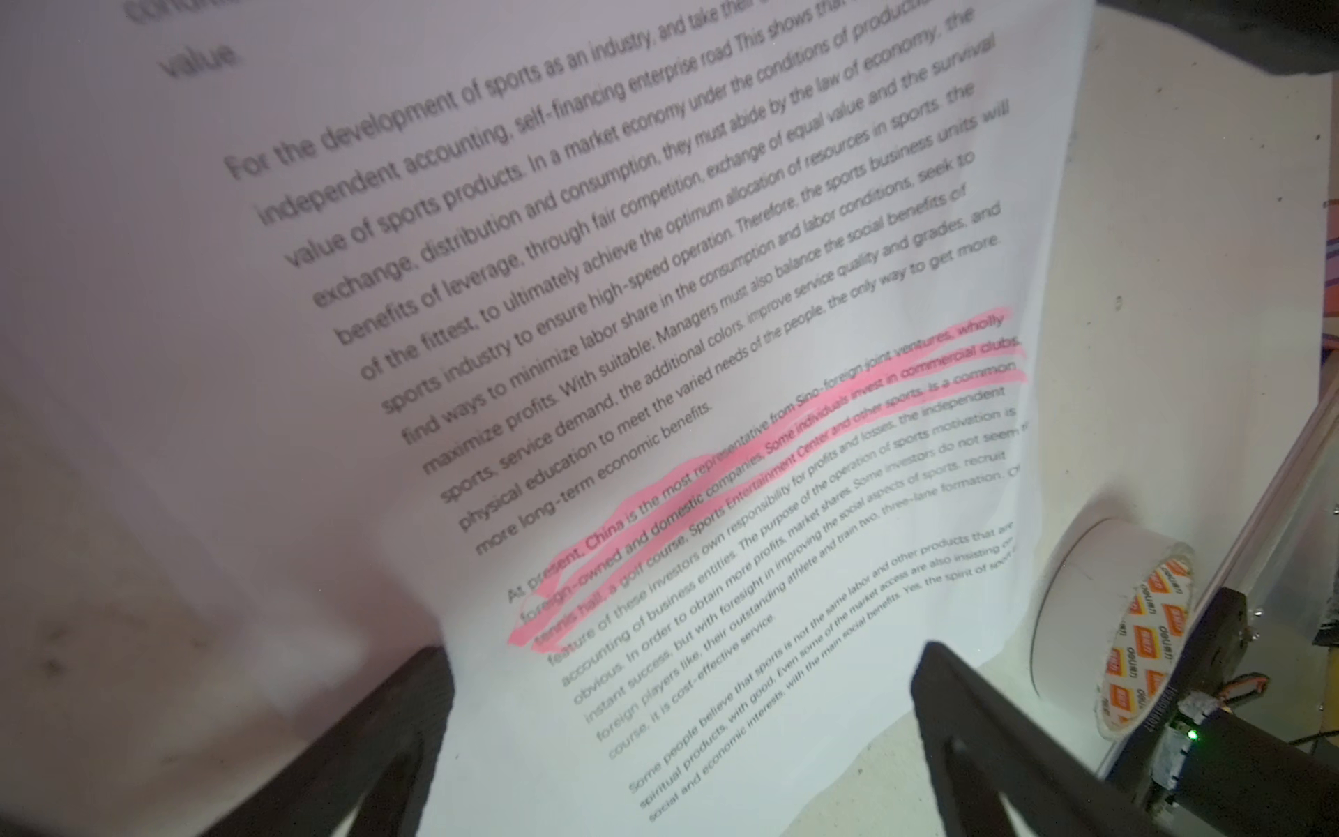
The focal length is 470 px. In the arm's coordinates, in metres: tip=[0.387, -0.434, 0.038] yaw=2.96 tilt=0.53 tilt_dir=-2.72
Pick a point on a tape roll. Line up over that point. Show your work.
Tape roll: pixel (1113, 620)
Going straight down, the gripper lands at: (630, 623)
Gap right in the picture ≈ 0.202 m
Gap up in the picture ≈ -0.045 m
Picture right, in the arm's axes = (cos(yaw), sin(yaw)) = (cos(2.96), sin(2.96)) = (-0.984, 0.181)
Picture up, in the arm's axes = (-sin(yaw), cos(yaw)) = (-0.181, -0.984)
Move = gap right × picture right + gap up × picture up = 0.202 × (-0.984, 0.181) + (-0.045) × (-0.181, -0.984) = (-0.191, 0.081) m
New position = tip + move = (0.387, -0.434) + (-0.191, 0.081) = (0.196, -0.353) m
Distance to move = √((-0.191)² + 0.081²) = 0.207 m
Lined up to begin with (within 0.02 m)? 0.207 ≥ 0.02, so no
